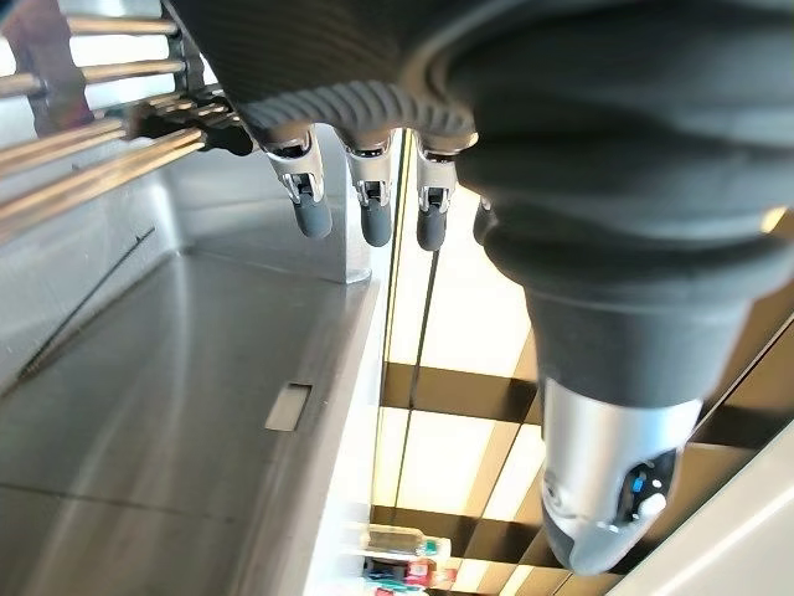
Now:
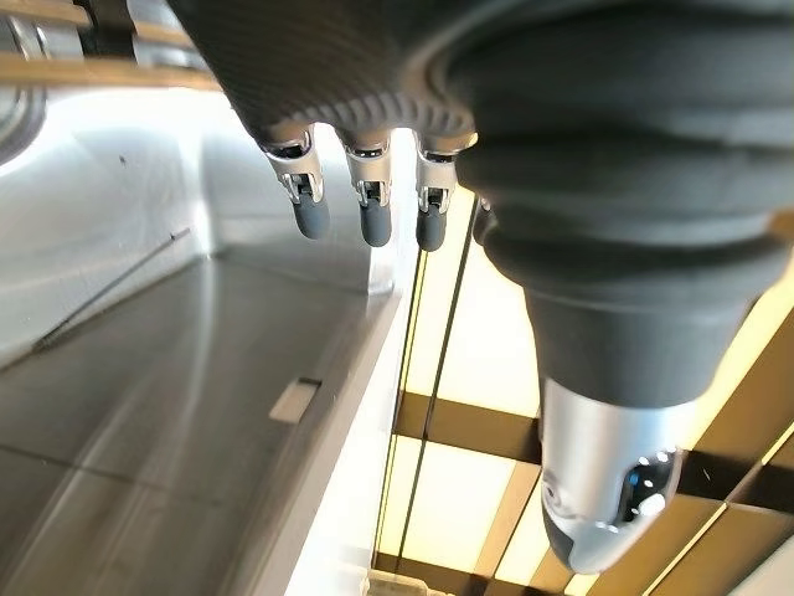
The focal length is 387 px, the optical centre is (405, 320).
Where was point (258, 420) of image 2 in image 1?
[251, 430]
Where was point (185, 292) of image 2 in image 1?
[158, 296]
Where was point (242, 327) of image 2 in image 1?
[224, 331]
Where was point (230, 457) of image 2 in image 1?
[229, 472]
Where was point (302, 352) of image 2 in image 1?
[286, 354]
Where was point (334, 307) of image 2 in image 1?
[313, 301]
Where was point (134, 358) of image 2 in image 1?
[119, 376]
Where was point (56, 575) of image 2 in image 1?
out of view
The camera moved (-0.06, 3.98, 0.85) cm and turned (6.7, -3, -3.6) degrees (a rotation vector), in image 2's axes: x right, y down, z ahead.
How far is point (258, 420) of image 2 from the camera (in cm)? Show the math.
Match in image 1: (251, 430)
Lens distortion: small
With the camera's turn undone = (251, 430) rotated by (-6.7, 3, 3.6) degrees = (260, 468)
Shift in y = 468 − 420 = 48 px
Pixels from centre = 468 − 320 = 148 px
Depth = (focal length × move down − pixels from centre × move ahead) / shift = (387 × 3.98 − 148 × 0.85) / 48 = (1540.26 − 125.8) / 48 = 1414.46 / 48 = 29.5 cm
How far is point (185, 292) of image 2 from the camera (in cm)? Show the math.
Match in image 1: (158, 296)
Lens distortion: small
With the camera's turn undone = (158, 296) rotated by (-6.7, 3, 3.6) degrees = (187, 327)
Shift in y = 327 − 292 = 35 px
Pixels from centre = 327 − 320 = 7 px
Depth = (focal length × move down − pixels from centre × move ahead) / shift = (387 × 3.98 − 7 × 0.85) / 35 = (1540.26 − 5.95) / 35 = 1534.31 / 35 = 43.8 cm
